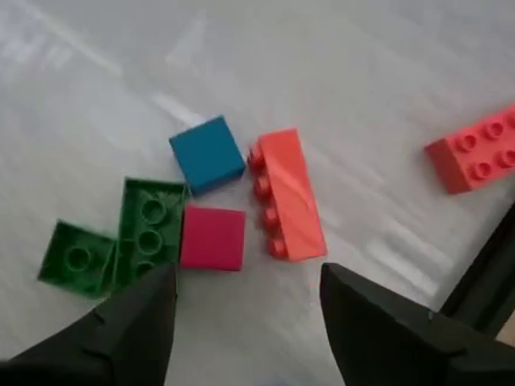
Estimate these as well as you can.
the blue single-stud plastic cube near (211, 161) breadth (centimeters): 2.9
the dark red block near (213, 225) breadth (centimeters): 3.0
true distance the dark red block near (213, 225) to the blue single-stud plastic cube near (211, 161) (centimeters): 3.2
range to the dark red block near (213, 225) (centimeters): 19.2
the blue single-stud plastic cube near (211, 161) camera depth (centimeters): 19.4
